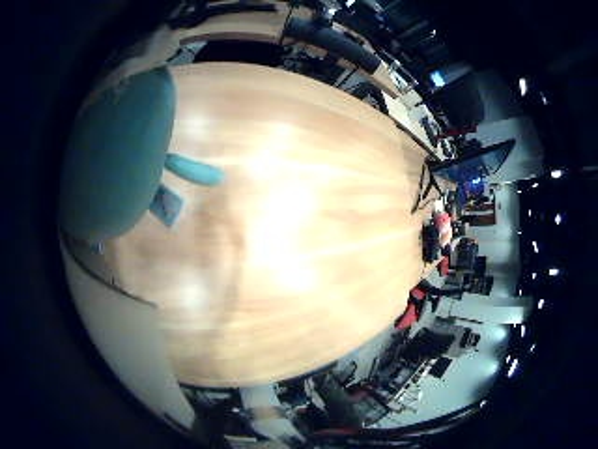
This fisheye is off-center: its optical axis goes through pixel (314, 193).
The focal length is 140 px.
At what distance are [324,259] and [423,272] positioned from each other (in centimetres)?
66.8

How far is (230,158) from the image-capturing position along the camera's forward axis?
20.1 cm

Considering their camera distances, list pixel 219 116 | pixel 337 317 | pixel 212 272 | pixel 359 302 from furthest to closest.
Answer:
pixel 359 302
pixel 337 317
pixel 219 116
pixel 212 272

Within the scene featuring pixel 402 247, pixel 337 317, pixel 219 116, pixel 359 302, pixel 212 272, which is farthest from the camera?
pixel 402 247

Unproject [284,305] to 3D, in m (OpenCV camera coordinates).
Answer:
(-0.046, 0.181, 0.215)

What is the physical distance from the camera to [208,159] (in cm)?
18.4

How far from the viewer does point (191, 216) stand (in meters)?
0.17

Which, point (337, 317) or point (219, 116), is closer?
point (219, 116)

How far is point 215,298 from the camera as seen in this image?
0.17 m

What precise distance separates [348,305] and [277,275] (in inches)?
7.60

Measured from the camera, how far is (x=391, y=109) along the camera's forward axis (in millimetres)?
534

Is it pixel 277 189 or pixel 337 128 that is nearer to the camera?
pixel 277 189

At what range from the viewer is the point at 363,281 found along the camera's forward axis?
299 mm

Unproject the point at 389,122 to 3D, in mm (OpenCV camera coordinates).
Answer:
(299, -312, 433)

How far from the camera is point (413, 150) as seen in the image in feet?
1.97

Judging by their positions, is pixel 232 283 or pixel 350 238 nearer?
pixel 232 283

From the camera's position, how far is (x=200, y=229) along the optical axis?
6.80 inches

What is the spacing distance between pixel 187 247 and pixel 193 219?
1.73 inches

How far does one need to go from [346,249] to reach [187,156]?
0.34 meters

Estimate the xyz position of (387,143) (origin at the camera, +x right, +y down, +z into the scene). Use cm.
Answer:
(25.5, -20.5, 40.0)

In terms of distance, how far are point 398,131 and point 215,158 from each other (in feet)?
2.38

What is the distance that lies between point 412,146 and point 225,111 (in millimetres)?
804

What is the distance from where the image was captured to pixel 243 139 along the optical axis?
0.21 metres
